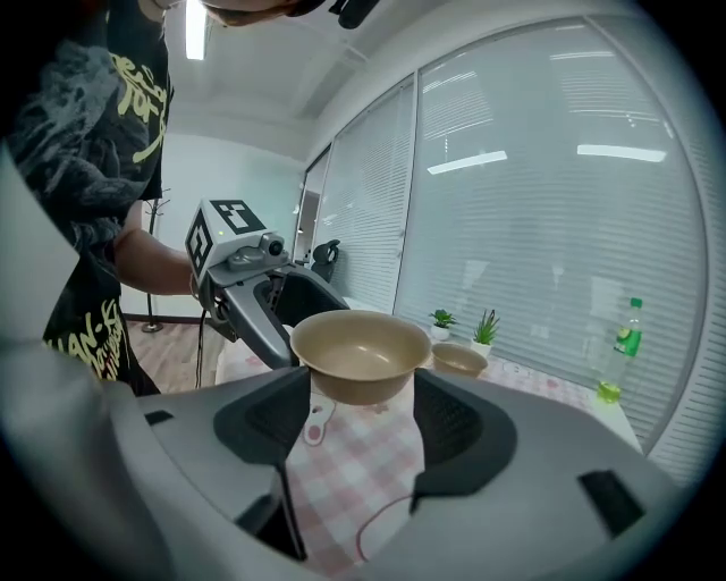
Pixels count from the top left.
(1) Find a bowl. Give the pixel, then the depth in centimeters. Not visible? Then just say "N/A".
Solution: 361,354, 13.8 cm
